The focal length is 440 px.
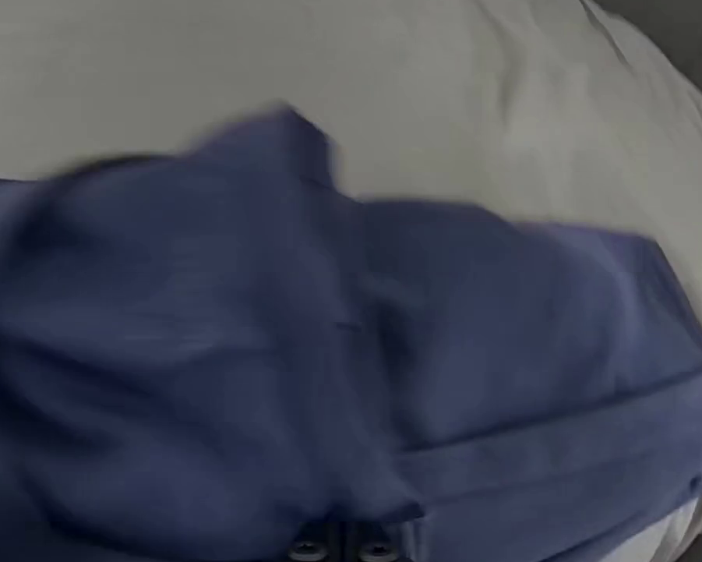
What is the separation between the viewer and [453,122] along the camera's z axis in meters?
0.241

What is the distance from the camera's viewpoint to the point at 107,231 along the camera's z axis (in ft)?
0.433

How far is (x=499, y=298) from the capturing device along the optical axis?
0.173 meters

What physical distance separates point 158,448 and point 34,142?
0.137 metres

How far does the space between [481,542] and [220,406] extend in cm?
9.6

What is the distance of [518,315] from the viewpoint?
0.566ft

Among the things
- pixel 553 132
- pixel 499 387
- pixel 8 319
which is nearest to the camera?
pixel 8 319

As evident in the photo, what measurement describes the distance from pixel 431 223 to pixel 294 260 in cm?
7.0

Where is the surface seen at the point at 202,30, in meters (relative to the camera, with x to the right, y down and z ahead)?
(-0.083, -0.143, 0.219)

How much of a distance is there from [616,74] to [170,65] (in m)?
0.490

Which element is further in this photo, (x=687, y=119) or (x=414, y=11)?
(x=687, y=119)

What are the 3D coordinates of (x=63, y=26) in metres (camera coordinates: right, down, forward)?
(-0.158, -0.146, 0.189)

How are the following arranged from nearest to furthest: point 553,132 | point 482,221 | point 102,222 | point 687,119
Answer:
point 102,222
point 482,221
point 553,132
point 687,119

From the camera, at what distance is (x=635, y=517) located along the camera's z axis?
149 mm

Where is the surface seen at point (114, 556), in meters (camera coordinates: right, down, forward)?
(-0.067, 0.075, 0.096)

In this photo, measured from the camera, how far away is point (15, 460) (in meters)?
0.094

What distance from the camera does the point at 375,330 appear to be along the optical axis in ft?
0.492

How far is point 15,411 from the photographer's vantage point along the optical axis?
0.100 metres

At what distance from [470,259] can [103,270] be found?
0.138 m

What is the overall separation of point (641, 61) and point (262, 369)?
2.223 ft

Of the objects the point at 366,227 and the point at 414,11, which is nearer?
the point at 366,227

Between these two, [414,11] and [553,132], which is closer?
[553,132]

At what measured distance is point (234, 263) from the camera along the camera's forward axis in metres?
0.137
